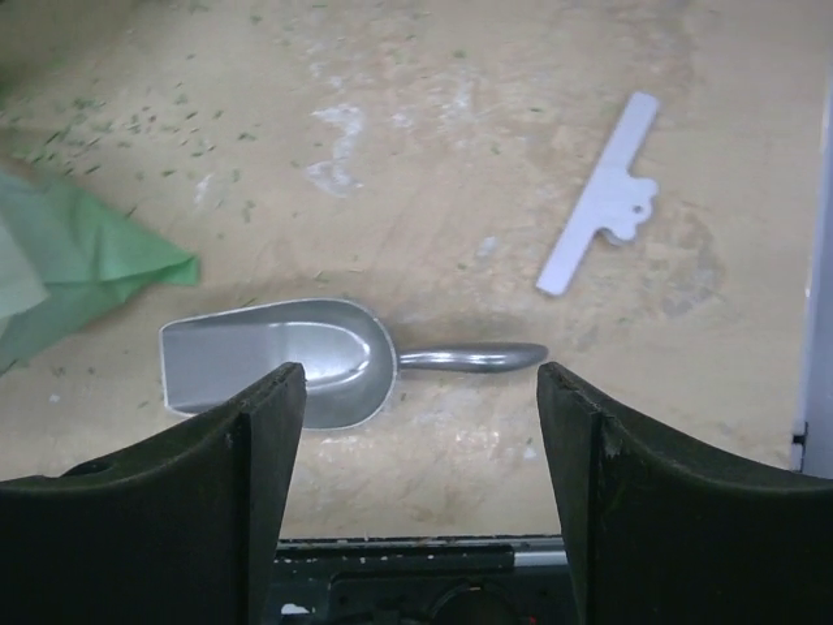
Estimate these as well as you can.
Operator: After turning the picture upside down, would the grey metal scoop at 267,341 end up nearer the bottom edge than the white plastic strip at 599,215?
Robot: no
Operator: Sweeping across the picture rightward, which of the grey metal scoop at 267,341 or the white plastic strip at 599,215 gets touched last?
Robot: the white plastic strip
Operator: Which border of the image, right or left, is farther from the grey metal scoop at 267,341?
Robot: right
Operator: If pixel rows were numbered from the bottom of the photo upward, which of the grey metal scoop at 267,341 or the white plastic strip at 599,215 would sit on a lower-numbered row?
Robot: the grey metal scoop
Operator: If you stood beside the camera facing the same way as the lens, which side is the white plastic strip at 599,215 on, right or left?
Robot: right
